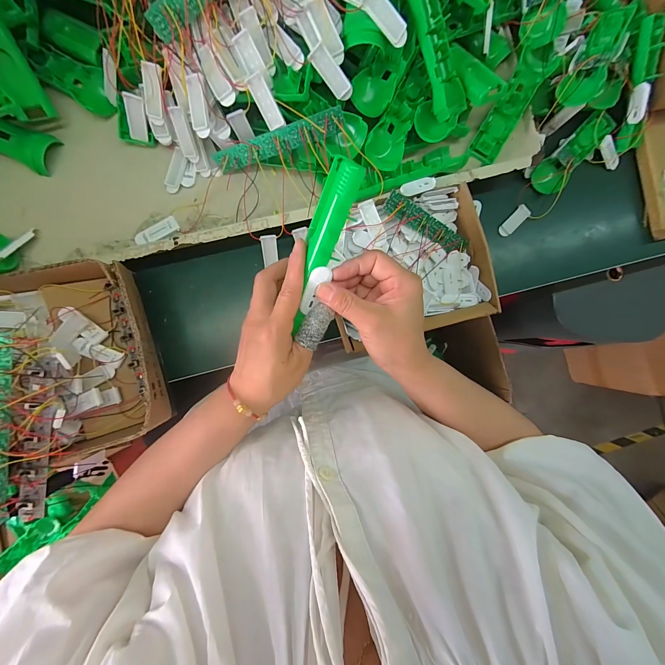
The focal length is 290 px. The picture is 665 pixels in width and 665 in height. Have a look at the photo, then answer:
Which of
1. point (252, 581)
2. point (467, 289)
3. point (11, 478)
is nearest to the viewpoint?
point (252, 581)

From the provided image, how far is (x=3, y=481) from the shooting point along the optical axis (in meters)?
0.288

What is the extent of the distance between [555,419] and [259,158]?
1336 mm

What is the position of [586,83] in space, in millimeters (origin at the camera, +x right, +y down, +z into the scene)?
(319, -313, 369)

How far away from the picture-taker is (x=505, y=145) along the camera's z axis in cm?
41.5

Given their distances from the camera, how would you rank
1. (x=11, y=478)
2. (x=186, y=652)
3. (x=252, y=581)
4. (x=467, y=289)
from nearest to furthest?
(x=186, y=652)
(x=252, y=581)
(x=11, y=478)
(x=467, y=289)

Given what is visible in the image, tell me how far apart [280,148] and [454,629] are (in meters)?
0.440

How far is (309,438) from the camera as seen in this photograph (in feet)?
0.825

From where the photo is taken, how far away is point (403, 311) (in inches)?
9.47

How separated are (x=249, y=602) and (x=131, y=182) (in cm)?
46.0

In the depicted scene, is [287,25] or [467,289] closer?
[287,25]

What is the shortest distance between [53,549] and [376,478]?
221 mm

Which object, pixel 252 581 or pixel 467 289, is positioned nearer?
pixel 252 581

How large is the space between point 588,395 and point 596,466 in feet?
3.717

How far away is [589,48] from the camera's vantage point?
369 mm

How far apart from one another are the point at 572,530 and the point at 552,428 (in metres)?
1.190

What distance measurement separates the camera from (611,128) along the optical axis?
0.422 m

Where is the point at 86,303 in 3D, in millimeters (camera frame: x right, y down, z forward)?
(-306, -36, 365)

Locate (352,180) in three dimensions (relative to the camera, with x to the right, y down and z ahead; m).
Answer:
(0.014, -0.107, 0.207)

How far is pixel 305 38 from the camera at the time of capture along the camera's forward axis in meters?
0.302

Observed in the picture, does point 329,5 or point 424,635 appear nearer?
point 424,635

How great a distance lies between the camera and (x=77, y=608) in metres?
0.174

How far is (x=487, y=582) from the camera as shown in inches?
6.63
